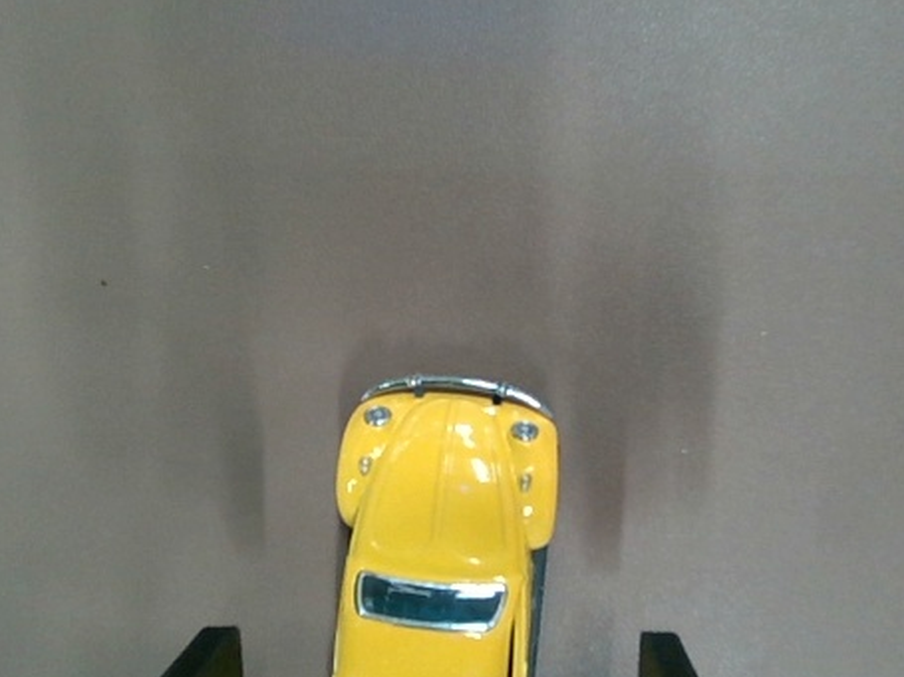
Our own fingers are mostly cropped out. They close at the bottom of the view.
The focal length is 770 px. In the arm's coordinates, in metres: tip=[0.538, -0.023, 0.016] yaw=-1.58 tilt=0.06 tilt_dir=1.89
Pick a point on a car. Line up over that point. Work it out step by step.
Car: at (436, 592)
Going straight down, the gripper lands at: (447, 655)
Gap right in the image ≈ 0.000 m
Gap up in the image ≈ 0.019 m
Image right, in the arm's axes = (cos(yaw), sin(yaw)) = (cos(-1.58), sin(-1.58)) = (-0.009, -1.000)
Image up, in the arm's axes = (-sin(yaw), cos(yaw)) = (1.000, -0.009)
Move = gap right × image right + gap up × image up = 0.000 × (-0.009, -1.000) + 0.019 × (1.000, -0.009) = (0.019, 0.000) m
Goal = tip + move = (0.538, -0.023) + (0.019, 0.000) = (0.557, -0.023) m
Length of the move = √(0.019² + 0.000²) = 0.019 m
Lined up already (within 0.02 m)? 0.019 < 0.02, so yes
